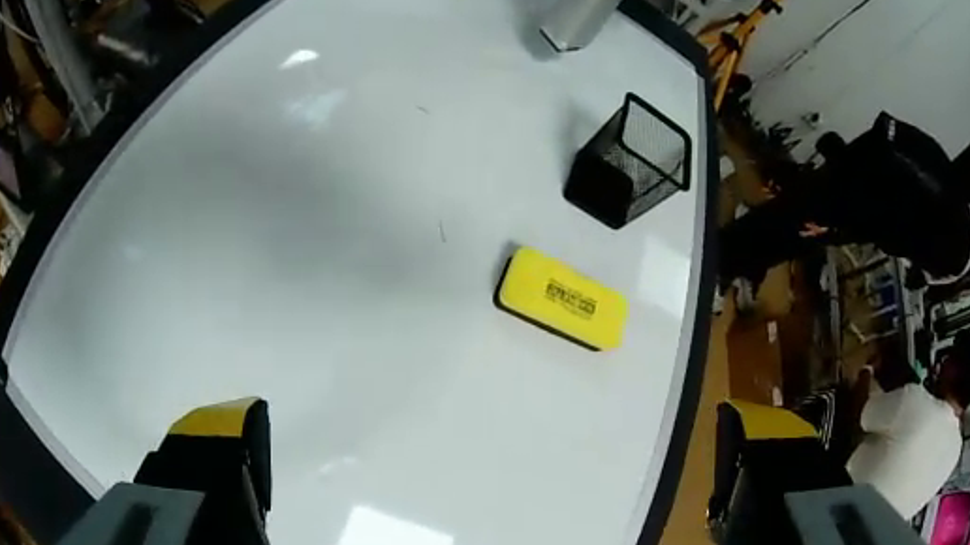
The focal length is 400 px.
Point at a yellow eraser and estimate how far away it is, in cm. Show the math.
Location: (544, 292)
Endpoints: (550, 331), (577, 273)
Size in the image = sqrt((577 - 550)^2 + (331 - 273)^2) = 64 px
True size: about 5.1 cm
Distance from the camera = focal length * true size / size in the image = 400 * 5.1 / 64 = 31.9 cm
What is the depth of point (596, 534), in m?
0.26
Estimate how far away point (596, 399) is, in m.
0.31
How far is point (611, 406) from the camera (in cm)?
31.1
